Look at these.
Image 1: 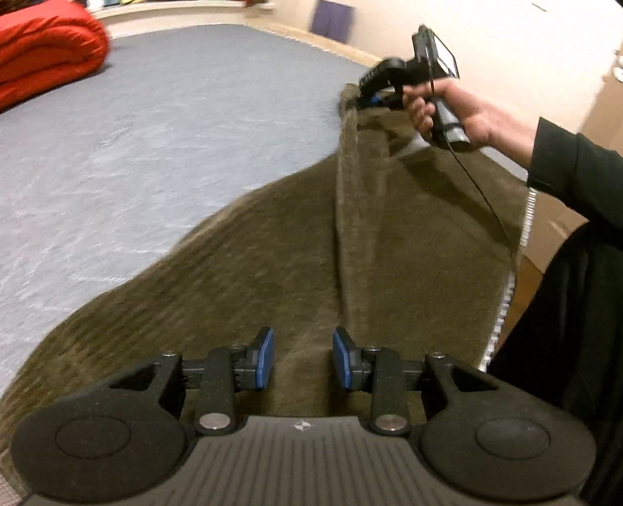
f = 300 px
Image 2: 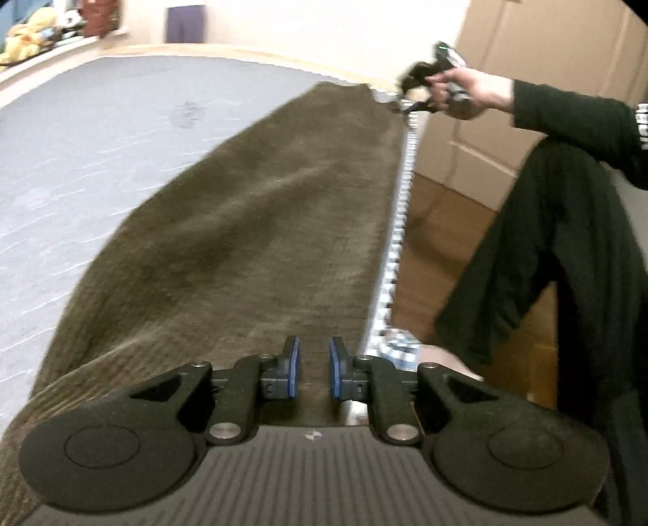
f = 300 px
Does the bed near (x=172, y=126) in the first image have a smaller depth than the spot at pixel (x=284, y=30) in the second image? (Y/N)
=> Y
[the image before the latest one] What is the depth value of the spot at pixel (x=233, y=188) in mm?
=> 319 mm
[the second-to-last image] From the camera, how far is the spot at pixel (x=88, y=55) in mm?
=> 442 mm
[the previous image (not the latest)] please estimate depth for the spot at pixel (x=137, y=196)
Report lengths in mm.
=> 279 mm
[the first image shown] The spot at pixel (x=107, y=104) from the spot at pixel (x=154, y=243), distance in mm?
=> 386 mm
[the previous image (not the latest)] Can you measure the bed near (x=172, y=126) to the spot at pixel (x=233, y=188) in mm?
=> 179 mm
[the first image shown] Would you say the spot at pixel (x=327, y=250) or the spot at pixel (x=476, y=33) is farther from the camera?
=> The spot at pixel (x=476, y=33)
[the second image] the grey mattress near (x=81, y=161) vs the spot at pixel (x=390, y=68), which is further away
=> The spot at pixel (x=390, y=68)
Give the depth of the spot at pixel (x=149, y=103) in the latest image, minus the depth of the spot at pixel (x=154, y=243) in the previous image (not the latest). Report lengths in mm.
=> 268 mm
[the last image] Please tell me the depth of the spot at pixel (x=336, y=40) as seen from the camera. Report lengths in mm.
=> 1017 mm
